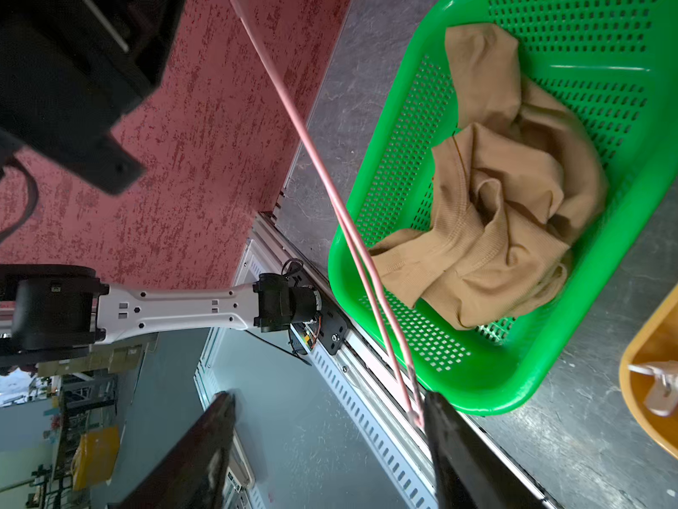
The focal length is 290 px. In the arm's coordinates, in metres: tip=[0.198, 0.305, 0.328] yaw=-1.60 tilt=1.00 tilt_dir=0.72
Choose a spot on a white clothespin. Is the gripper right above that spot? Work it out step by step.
White clothespin: at (663, 388)
Going straight down, the gripper lands at: (521, 348)
Offset right in the image ~ 0.083 m
Offset up in the image ~ -0.023 m
Image right, in the arm's axes = (cos(yaw), sin(yaw)) = (cos(-1.60), sin(-1.60)) = (-0.029, -1.000)
Image up, in the arm's axes = (-sin(yaw), cos(yaw)) = (1.000, -0.029)
Move = offset right * image right + offset up * image up = 0.083 * (-0.029, -1.000) + (-0.023) * (1.000, -0.029) = (-0.025, -0.082) m
New position = tip + move = (0.198, 0.305) + (-0.025, -0.082) = (0.173, 0.223) m
Distance to move = sqrt((-0.025)**2 + (-0.082)**2) = 0.086 m
Lined up (within 0.02 m)? 0.086 >= 0.02, so no
